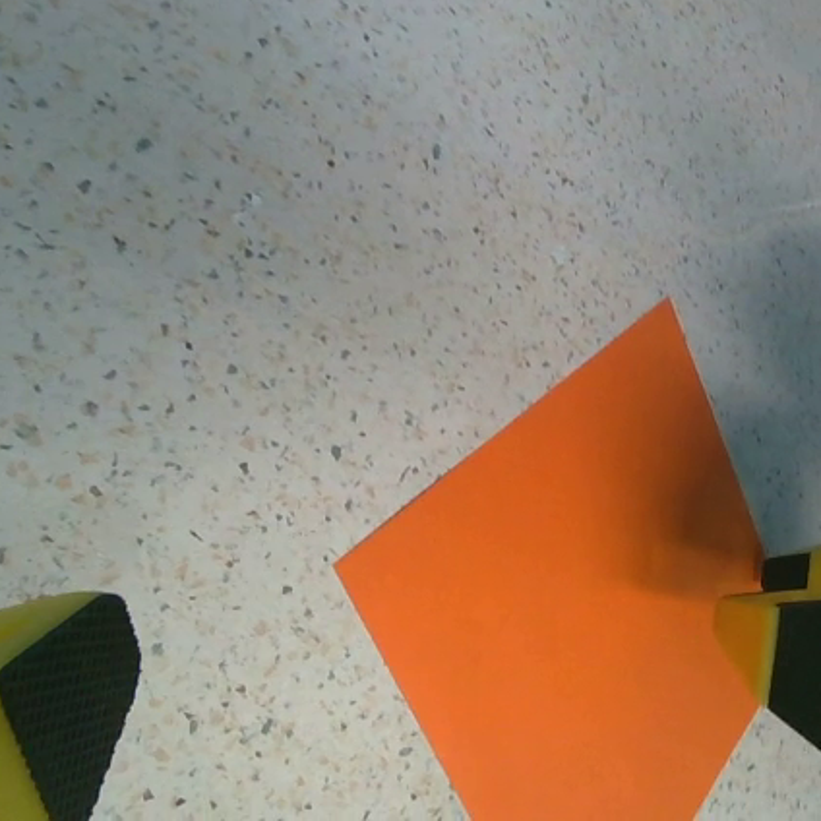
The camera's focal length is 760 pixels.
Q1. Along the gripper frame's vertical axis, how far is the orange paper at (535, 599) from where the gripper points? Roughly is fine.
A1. Down 5 in.

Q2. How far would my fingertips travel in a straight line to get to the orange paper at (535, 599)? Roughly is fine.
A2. About 7 in.

